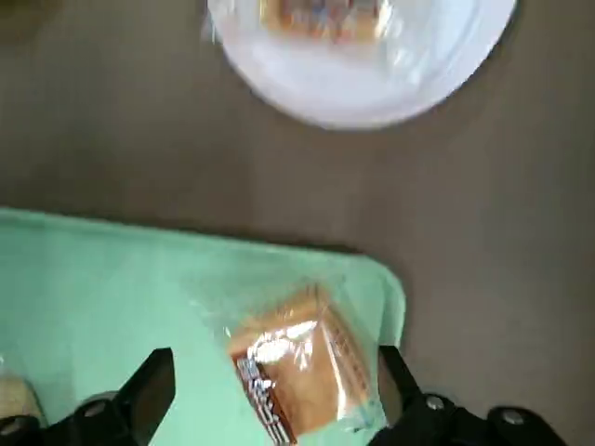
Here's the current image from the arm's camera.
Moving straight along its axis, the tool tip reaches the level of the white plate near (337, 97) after 89 mm.
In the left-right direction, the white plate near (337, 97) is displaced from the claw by 33 mm right.
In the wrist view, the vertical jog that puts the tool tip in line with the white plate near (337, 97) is 127 mm up.
